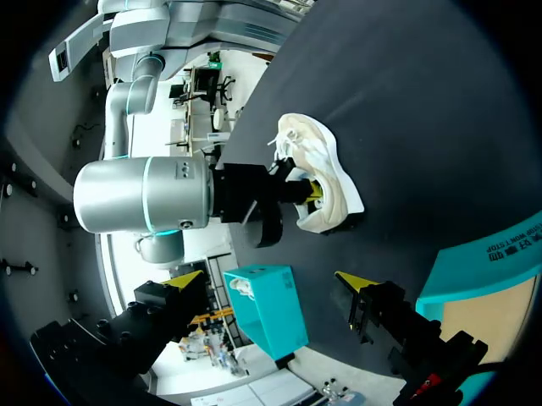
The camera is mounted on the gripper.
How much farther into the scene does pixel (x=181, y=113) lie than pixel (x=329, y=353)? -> Approx. 3.21 meters.
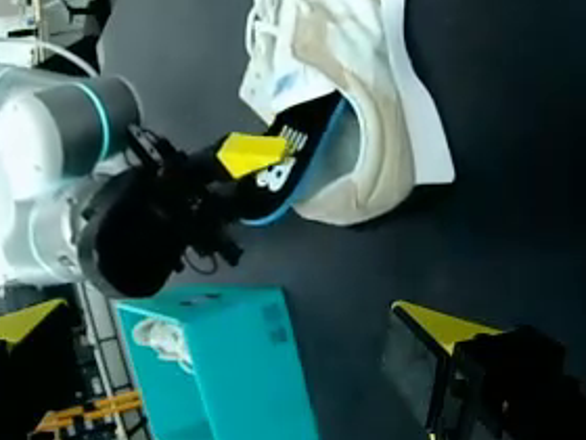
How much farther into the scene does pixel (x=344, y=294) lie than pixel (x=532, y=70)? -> Approx. 0.21 meters.
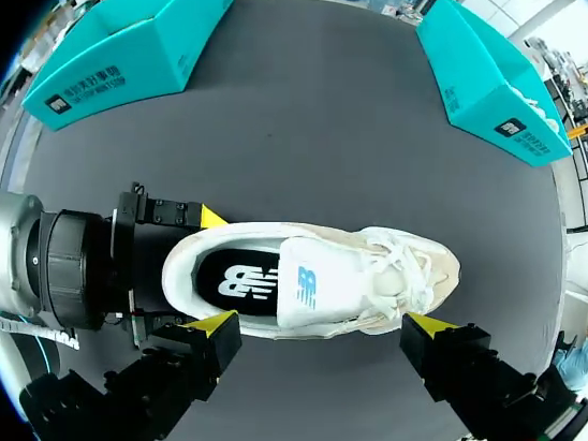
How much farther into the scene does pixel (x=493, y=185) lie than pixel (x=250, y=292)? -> Approx. 0.09 meters.
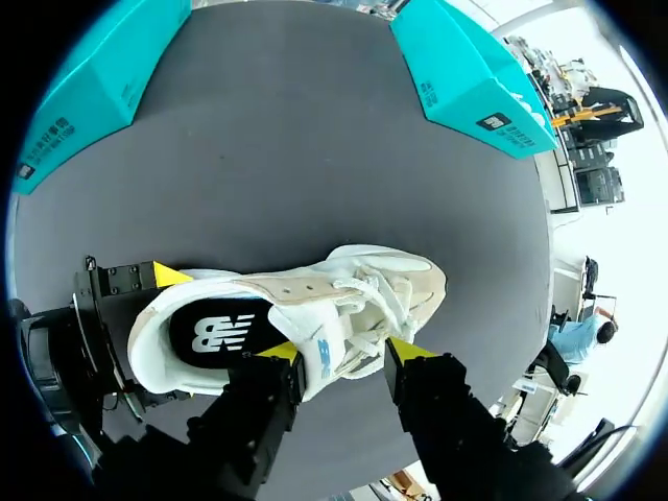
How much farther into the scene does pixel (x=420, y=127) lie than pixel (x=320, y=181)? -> Approx. 0.06 meters.
